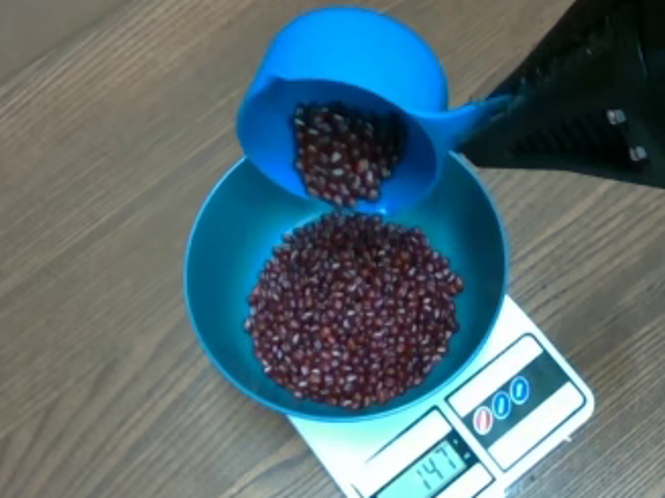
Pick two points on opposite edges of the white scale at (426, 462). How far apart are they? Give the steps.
Physical size ≈ 15.2 cm
Edges: (347, 495), (551, 343)
Apparent size = √((551 - 347)² + (495 - 343)²) = 254 px
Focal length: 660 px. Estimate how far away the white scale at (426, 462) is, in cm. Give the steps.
Depth = focal length · physical size / apparent size = 660 · 15.2 / 254 = 39.5 cm
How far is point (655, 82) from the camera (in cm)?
18.0
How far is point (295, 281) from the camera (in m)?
0.387
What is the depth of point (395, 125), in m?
0.275
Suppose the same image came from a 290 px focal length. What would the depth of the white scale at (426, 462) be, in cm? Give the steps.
Depth = focal length · physical size / apparent size = 290 · 15.2 / 254 = 17.4 cm
